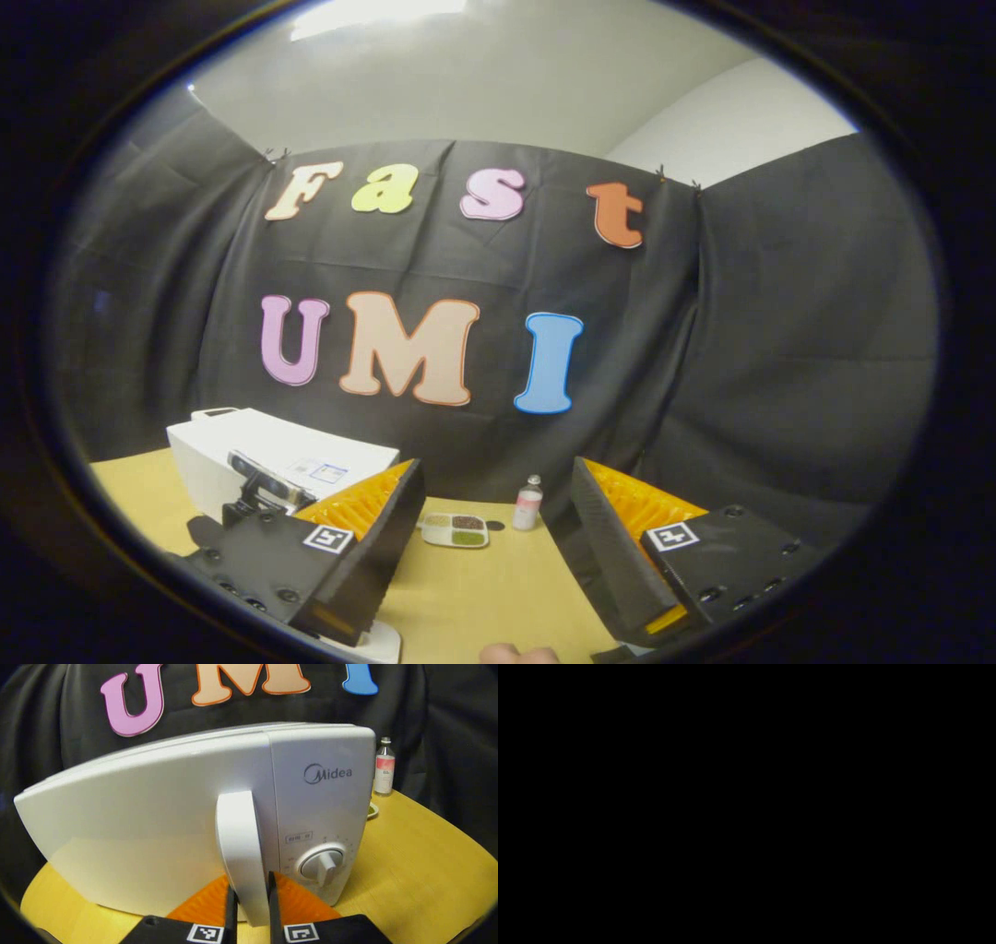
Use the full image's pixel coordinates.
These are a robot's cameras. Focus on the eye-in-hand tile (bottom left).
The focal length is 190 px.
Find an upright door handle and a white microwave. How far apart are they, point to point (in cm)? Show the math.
Upright door handle: at (237, 839), depth ~ 9.1 cm
White microwave: at (151, 815), depth ~ 11.1 cm
Gap across the image ~ 5.9 cm
Depth gap = 11.1 - 9.1 = 2.0 cm
Distance = sqrt(gap across the image**2 + depth gap**2) = sqrt(5.9**2 + 2.0**2) = 6.2 cm
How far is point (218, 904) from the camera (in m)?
0.09
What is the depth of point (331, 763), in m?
0.10
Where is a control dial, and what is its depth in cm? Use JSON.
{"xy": [321, 865], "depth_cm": 13.1}
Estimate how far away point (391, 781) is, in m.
0.43
